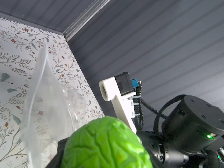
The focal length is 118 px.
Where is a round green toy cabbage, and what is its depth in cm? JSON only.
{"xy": [106, 156], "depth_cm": 6.4}
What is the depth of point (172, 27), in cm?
53.5
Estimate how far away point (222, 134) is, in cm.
13.9
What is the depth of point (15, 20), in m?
0.451
